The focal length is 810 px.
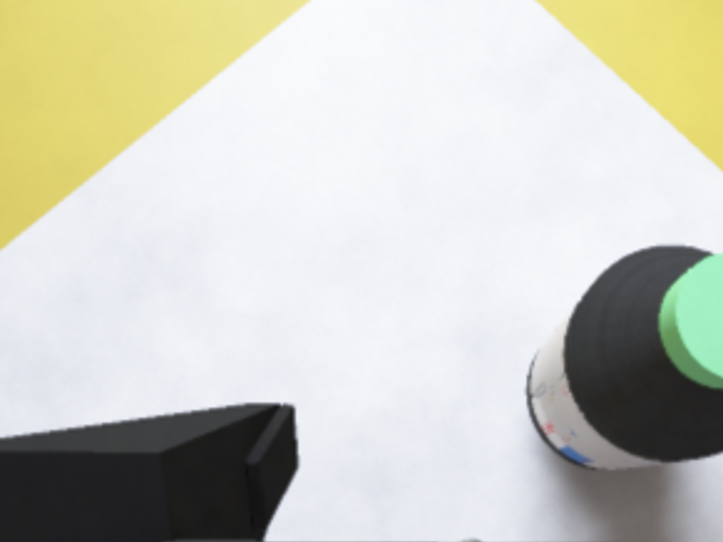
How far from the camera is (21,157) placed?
13.99 inches

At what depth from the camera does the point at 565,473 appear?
304 millimetres

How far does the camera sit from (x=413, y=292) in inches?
12.91

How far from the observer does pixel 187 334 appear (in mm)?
330

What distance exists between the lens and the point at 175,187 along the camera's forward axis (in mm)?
346

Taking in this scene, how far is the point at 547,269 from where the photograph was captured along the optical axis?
326mm

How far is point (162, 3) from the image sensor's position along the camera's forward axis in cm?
37.0
